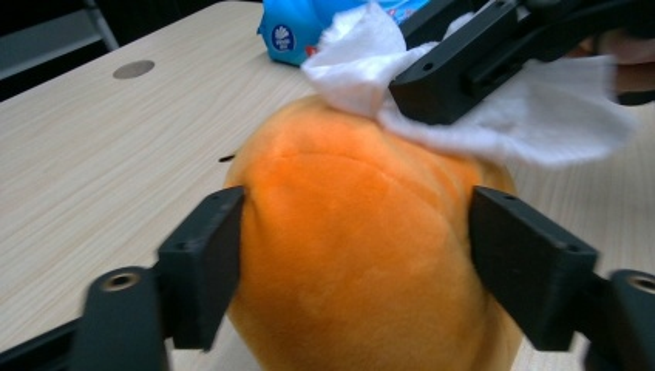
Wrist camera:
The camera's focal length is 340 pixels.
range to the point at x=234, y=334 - 17 cm
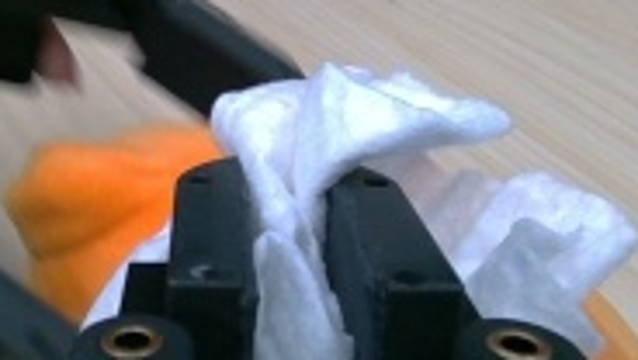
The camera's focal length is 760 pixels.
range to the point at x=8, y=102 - 32 cm
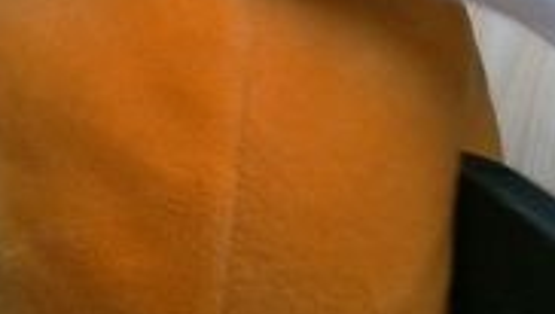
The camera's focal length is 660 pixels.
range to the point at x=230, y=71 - 7 cm
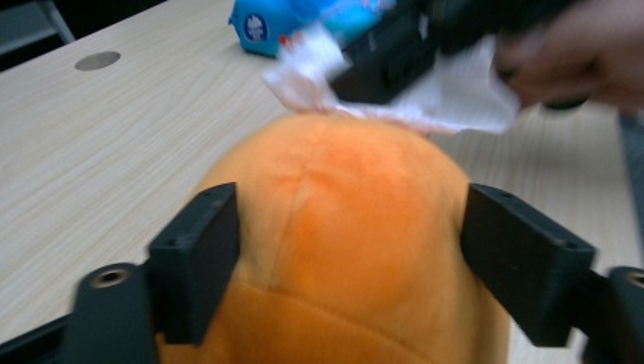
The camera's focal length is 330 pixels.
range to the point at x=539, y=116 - 27 cm
